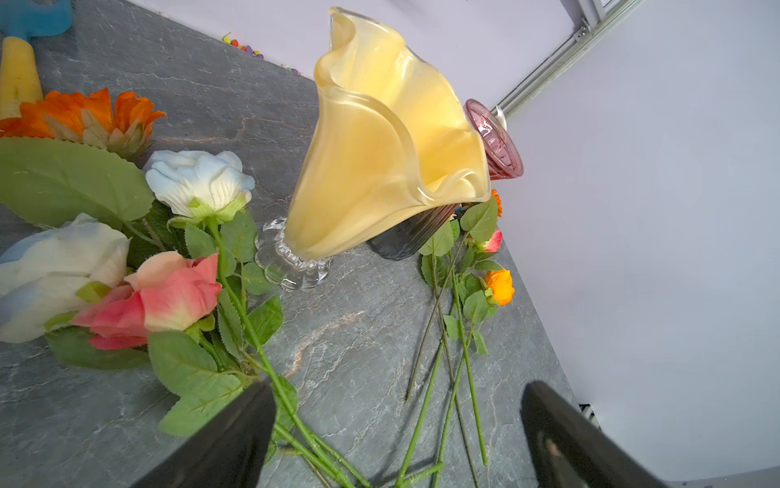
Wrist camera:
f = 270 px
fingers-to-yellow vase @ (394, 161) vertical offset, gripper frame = 5.6 cm up
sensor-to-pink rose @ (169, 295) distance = 18.9 cm
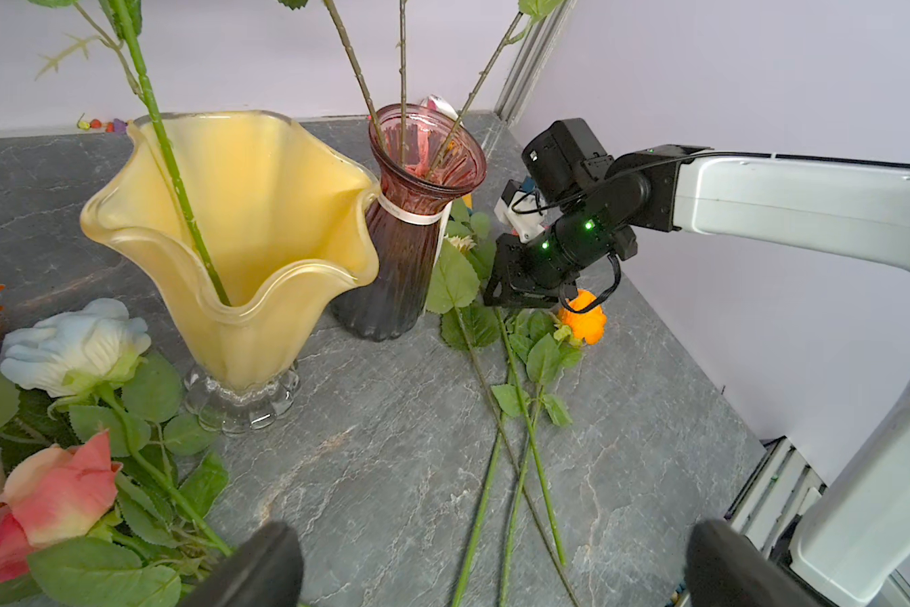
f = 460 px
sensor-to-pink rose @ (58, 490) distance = 27.6 cm
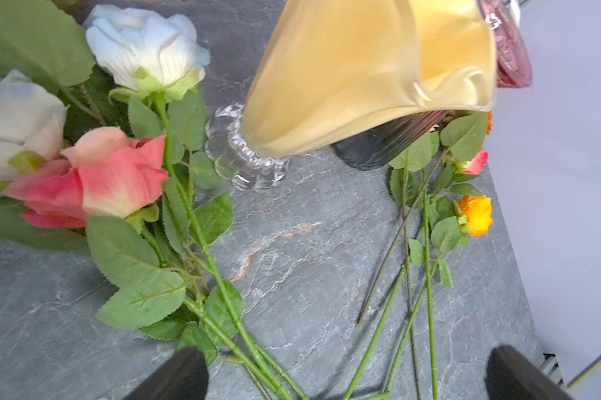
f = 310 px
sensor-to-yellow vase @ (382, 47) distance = 13.9 cm
